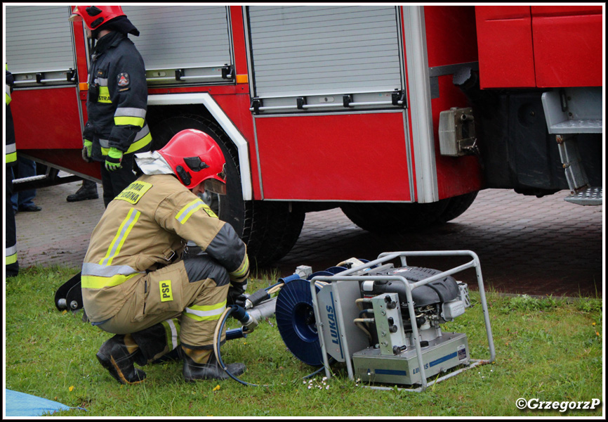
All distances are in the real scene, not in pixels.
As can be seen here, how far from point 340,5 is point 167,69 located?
243cm

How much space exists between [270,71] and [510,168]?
190 cm

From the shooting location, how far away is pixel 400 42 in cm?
956

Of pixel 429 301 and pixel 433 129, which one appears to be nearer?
pixel 429 301

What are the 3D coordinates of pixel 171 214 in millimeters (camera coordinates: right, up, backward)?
(-641, -19, -7453)

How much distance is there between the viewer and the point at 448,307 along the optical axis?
7367 millimetres

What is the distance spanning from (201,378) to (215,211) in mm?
4635

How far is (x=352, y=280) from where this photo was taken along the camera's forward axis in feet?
23.9

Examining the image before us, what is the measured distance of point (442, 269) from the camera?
459 inches

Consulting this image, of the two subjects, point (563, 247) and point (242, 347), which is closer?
point (242, 347)

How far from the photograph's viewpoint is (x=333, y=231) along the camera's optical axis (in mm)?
15664

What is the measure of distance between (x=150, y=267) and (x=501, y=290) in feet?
10.6

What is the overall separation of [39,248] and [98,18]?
16.1ft

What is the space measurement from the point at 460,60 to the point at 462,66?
0.04 m

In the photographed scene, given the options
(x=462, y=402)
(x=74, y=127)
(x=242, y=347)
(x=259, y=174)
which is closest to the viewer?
(x=462, y=402)

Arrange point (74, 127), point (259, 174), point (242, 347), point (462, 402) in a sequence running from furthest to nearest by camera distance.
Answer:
1. point (74, 127)
2. point (259, 174)
3. point (242, 347)
4. point (462, 402)

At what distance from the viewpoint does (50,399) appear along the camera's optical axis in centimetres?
785

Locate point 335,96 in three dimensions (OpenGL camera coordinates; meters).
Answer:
(0.21, 0.77, -10.27)

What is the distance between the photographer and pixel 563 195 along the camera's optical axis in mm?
17297

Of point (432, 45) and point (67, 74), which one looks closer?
point (432, 45)

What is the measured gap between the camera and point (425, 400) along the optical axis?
690 centimetres

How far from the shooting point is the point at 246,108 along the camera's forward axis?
1127 centimetres

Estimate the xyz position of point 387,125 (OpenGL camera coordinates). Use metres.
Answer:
(0.54, 0.55, -9.91)
